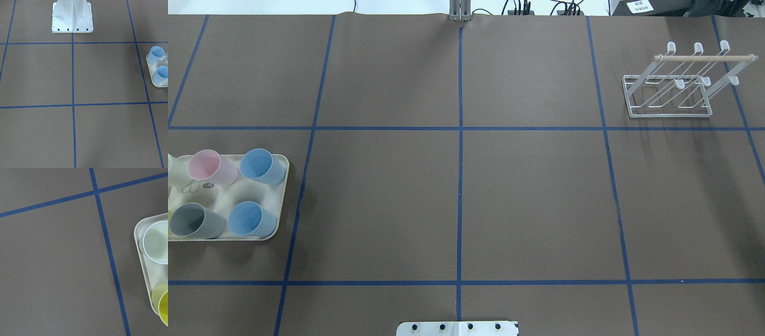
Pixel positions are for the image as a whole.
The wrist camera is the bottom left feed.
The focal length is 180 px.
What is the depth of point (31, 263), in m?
0.421
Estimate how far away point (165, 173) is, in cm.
40.0
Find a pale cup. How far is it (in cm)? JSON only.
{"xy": [165, 242], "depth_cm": 39.6}
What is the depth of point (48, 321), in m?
0.415
